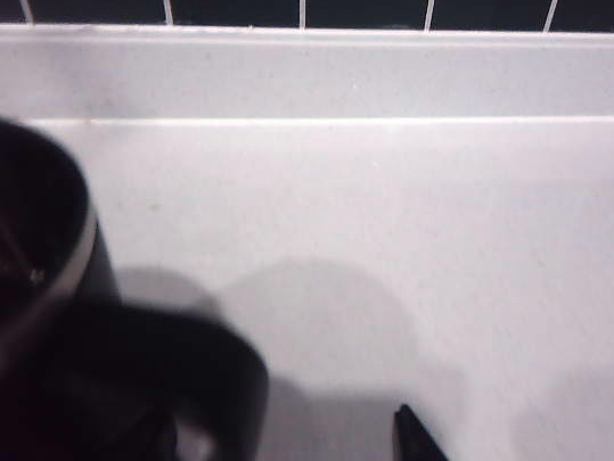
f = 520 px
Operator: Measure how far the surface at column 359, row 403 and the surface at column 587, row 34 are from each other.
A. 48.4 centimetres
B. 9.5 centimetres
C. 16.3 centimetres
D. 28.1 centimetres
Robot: D
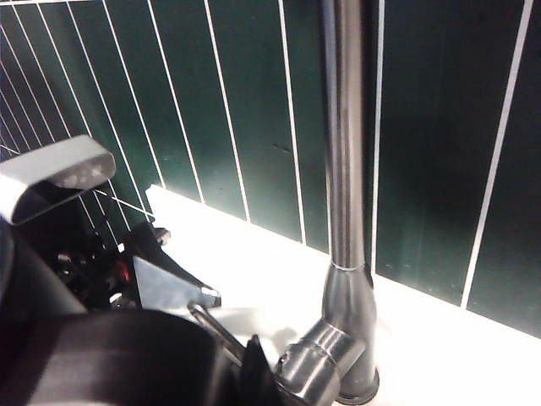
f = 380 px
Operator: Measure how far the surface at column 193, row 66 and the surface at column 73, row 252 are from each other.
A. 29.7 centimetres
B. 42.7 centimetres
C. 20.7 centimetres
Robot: C
